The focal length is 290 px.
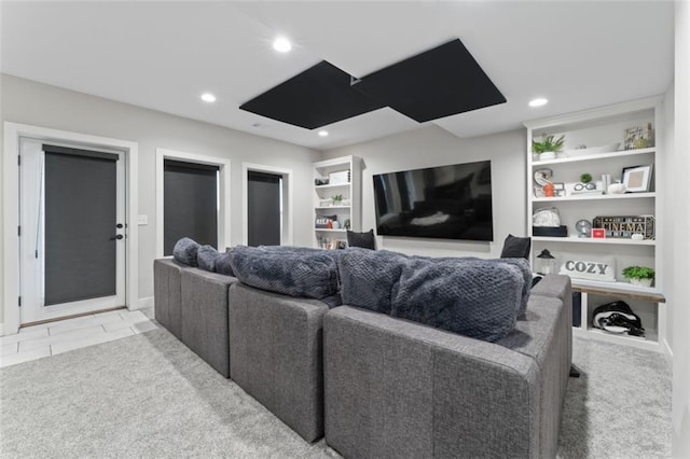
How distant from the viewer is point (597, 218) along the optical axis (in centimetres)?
318

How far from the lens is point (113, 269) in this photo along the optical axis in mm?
3570

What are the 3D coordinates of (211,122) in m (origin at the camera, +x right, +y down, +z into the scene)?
(-1.88, -1.52, 4.16)

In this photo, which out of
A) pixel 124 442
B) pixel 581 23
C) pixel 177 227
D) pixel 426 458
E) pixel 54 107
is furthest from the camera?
pixel 177 227

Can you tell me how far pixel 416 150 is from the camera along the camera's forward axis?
461cm

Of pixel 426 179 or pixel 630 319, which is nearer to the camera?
pixel 630 319

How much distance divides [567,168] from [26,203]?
5.84 metres

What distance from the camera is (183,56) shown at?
250 cm

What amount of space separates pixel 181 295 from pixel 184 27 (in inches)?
80.7

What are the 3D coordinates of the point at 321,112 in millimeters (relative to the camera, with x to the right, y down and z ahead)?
(-278, -1401, 3531)

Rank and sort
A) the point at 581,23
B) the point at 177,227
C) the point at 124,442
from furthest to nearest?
the point at 177,227 > the point at 581,23 > the point at 124,442

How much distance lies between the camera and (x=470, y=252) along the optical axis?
413 centimetres

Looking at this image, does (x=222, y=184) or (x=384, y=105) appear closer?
(x=384, y=105)

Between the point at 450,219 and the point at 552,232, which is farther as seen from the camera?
the point at 450,219

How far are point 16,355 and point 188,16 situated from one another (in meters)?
2.93

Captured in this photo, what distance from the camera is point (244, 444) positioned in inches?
54.6

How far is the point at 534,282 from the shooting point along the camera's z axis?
101 inches

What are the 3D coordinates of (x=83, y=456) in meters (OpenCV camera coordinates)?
(-1.18, 1.03, 1.33)

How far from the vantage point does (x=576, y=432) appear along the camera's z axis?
151cm

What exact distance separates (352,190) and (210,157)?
7.36ft

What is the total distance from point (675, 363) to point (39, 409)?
307 cm

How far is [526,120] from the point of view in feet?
11.2

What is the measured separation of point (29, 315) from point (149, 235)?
1.32 meters
